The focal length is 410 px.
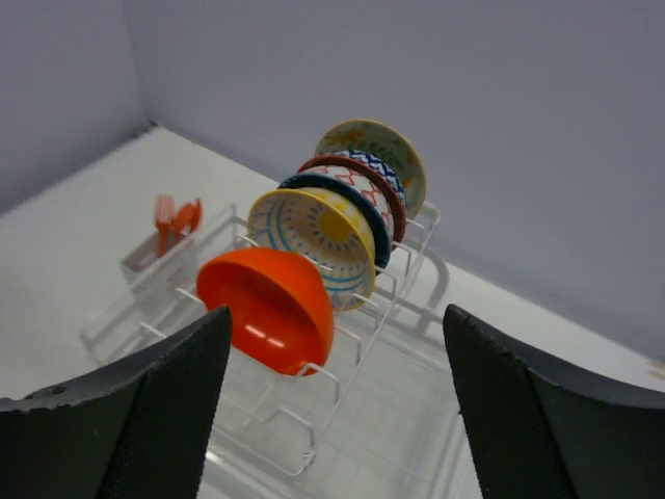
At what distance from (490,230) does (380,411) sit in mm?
360

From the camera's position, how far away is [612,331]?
27.45 inches

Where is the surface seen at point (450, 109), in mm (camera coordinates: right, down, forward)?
(161, -215, 598)

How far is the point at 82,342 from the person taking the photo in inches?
21.45

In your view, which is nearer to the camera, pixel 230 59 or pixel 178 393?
pixel 178 393

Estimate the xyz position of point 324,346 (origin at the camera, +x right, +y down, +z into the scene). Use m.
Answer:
(-0.011, 0.061, 0.274)

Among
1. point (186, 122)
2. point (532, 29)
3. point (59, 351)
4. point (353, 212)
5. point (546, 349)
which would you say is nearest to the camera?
point (353, 212)

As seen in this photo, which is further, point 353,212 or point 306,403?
point 306,403

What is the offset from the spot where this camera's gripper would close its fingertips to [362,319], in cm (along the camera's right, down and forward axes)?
(3.4, 8.0, 48.3)

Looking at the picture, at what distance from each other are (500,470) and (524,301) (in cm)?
66.7

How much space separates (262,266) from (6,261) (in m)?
0.572

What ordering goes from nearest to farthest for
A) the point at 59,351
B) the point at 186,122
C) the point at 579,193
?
the point at 59,351 → the point at 579,193 → the point at 186,122

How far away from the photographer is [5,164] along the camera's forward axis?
68.7 cm

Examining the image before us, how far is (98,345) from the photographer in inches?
21.45

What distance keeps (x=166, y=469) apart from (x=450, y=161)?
63.0cm

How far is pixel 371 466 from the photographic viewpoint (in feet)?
1.632

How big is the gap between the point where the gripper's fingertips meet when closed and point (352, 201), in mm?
177

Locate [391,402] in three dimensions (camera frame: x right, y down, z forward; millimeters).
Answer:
(68, 199, 553)

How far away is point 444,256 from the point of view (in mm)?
761

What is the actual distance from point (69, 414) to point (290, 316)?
25.5 centimetres

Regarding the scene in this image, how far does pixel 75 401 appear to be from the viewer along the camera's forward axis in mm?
69

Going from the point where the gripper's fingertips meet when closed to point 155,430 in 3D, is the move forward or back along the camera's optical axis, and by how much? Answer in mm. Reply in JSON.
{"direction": "back", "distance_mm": 60}

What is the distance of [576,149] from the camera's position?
555 mm

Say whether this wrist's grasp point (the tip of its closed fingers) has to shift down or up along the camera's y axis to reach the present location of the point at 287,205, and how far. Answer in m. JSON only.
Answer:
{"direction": "up", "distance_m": 0.061}

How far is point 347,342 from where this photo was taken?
1.978 ft

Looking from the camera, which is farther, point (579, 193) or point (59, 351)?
point (579, 193)

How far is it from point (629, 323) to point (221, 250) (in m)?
0.701
